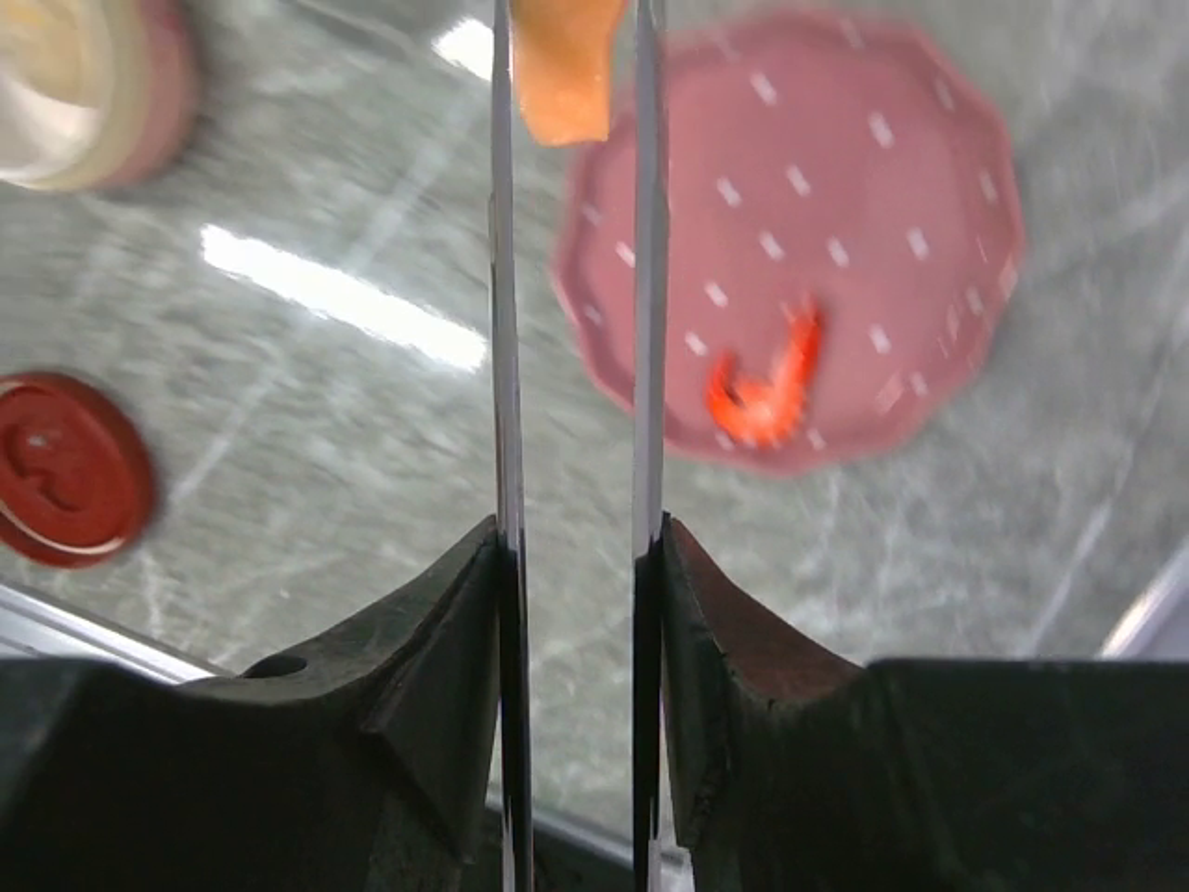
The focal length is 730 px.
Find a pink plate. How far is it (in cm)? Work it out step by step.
Pixel: (929, 168)
Opposite edges: (671, 241), (1024, 245)
Size in pixels = sqrt((1024 - 671)^2 + (245 - 241)^2) = 353 px
Physical size ≈ 14.6 cm
Depth = focal length * physical size / size in pixels = 730 * 14.6 / 353 = 30.2 cm
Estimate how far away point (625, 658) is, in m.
0.417
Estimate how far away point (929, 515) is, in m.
0.365
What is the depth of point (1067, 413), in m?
0.340
